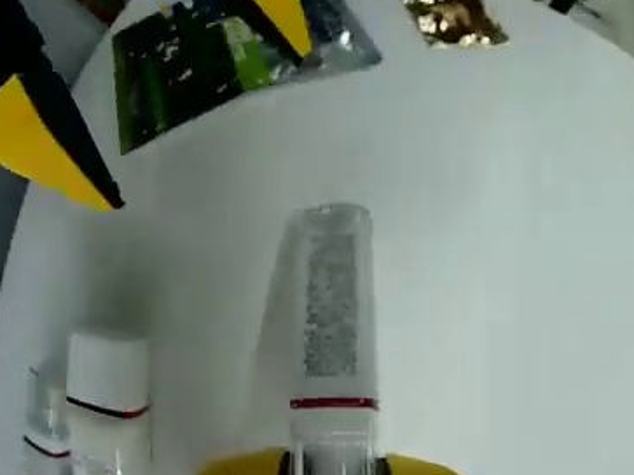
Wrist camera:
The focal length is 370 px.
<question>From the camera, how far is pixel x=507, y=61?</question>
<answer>Roughly 20 centimetres.</answer>
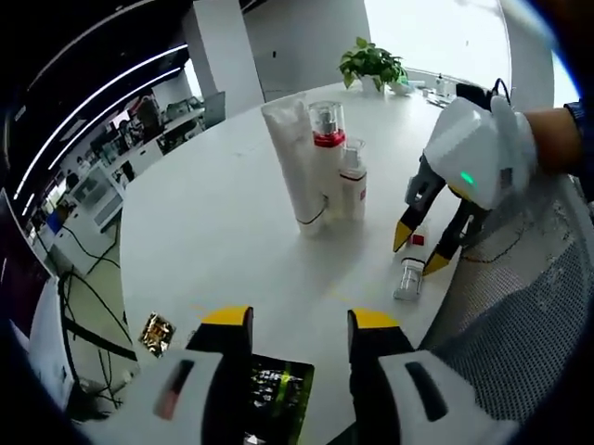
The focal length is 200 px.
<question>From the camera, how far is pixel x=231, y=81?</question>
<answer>Roughly 216 centimetres.</answer>
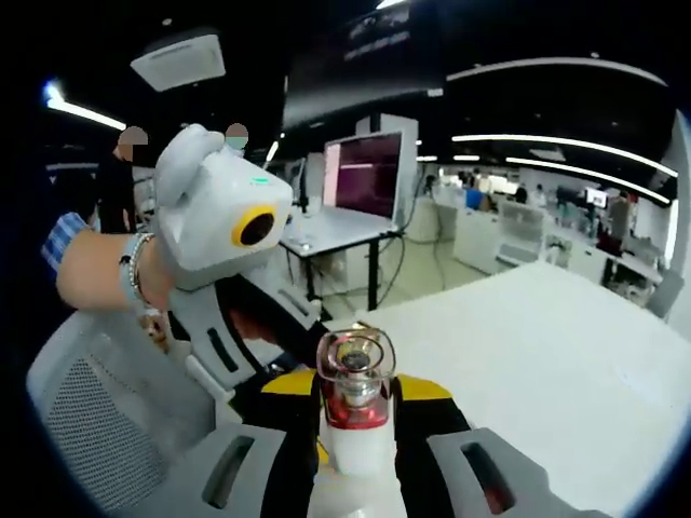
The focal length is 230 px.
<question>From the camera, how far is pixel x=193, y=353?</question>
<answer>Roughly 9 centimetres.</answer>
